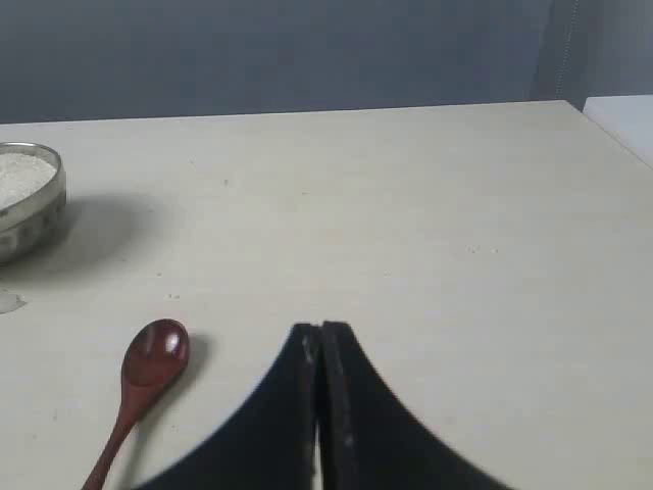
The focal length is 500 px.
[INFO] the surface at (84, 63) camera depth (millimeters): 817
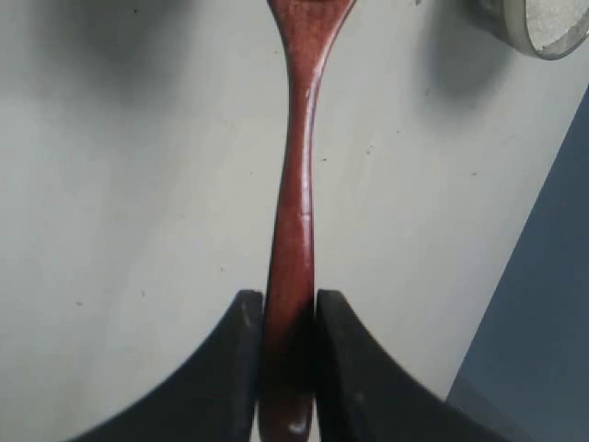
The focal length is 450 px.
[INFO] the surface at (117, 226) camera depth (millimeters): 260
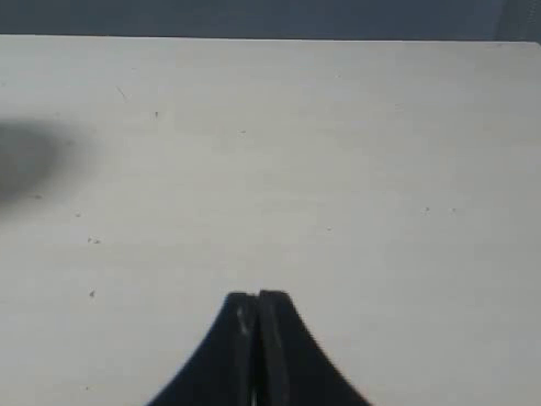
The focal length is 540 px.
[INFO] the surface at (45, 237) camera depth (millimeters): 368
